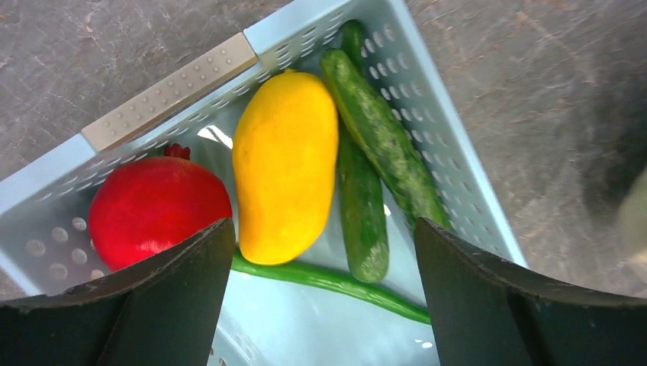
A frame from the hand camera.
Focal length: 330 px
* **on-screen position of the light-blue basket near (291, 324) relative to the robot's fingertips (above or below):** below
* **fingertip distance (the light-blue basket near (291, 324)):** 145 millimeters
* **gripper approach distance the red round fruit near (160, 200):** 18 millimeters
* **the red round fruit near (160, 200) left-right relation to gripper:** left
